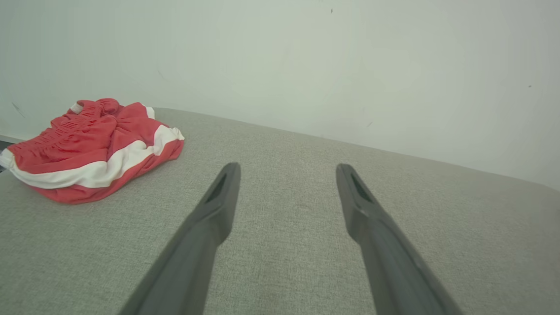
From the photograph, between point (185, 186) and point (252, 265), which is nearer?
point (252, 265)

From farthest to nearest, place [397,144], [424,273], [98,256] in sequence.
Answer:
[397,144], [98,256], [424,273]

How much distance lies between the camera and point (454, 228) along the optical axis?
0.297m

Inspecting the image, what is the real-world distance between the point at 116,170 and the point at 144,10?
0.501 m

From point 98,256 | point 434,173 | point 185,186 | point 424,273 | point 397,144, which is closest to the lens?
point 424,273

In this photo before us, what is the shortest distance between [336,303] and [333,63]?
0.549 metres

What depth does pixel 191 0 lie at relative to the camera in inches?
21.79

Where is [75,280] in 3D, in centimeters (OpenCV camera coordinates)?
(-16.3, 9.8, 17.9)

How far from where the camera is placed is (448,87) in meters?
0.613

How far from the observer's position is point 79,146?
25.9cm

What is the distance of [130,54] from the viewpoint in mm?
612

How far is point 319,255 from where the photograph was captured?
0.230 metres

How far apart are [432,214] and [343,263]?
0.558ft

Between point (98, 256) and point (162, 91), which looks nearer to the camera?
point (98, 256)

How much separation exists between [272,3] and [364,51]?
0.246 m

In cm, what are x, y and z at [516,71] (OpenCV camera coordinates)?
(60.9, -22.2, 58.6)

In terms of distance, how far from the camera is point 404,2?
0.535 metres

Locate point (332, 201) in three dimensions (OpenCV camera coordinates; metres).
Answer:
(0.067, 0.056, 0.296)

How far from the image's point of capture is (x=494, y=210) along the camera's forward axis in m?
0.357

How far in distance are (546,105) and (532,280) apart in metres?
0.649

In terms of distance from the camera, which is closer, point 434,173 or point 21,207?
point 21,207

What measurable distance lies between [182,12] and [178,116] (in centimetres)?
28.2

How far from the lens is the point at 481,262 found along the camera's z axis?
10.15 inches
